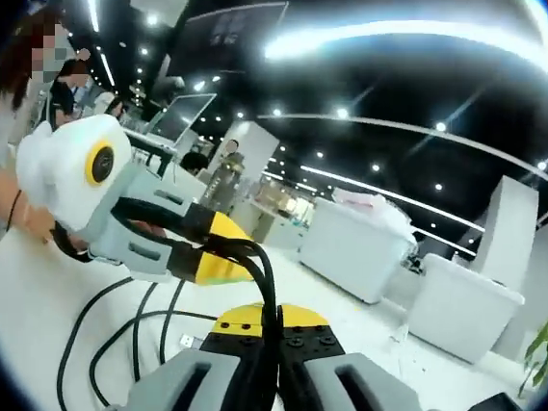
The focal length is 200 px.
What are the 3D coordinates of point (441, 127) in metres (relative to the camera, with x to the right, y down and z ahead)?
(2.129, -1.001, 1.798)

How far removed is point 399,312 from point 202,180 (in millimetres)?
3454

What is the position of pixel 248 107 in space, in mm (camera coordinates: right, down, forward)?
(-636, -2456, 4660)

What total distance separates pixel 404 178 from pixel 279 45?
146.71 inches

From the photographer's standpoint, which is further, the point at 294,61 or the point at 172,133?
the point at 294,61

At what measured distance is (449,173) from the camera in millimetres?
2690

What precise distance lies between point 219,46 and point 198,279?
871 millimetres

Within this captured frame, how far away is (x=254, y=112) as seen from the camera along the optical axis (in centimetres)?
479.2

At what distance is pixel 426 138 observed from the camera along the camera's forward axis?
246.0cm

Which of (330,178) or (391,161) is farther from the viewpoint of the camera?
(330,178)

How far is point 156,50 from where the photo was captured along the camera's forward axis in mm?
2798

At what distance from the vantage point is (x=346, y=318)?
0.418 metres

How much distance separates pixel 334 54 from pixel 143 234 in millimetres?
2950

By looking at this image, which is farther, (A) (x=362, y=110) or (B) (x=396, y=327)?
(A) (x=362, y=110)

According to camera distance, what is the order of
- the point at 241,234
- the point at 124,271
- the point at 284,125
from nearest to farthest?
1. the point at 241,234
2. the point at 124,271
3. the point at 284,125

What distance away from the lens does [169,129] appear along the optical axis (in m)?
0.677

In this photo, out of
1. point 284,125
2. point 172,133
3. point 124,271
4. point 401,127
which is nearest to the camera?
point 124,271

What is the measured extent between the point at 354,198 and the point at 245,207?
3.395m

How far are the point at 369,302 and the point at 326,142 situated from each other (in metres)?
4.482

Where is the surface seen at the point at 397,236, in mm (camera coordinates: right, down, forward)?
(396, 100, 565)

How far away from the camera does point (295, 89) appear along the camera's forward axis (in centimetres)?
323.0

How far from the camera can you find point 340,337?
31.2 centimetres

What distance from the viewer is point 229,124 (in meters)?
5.415
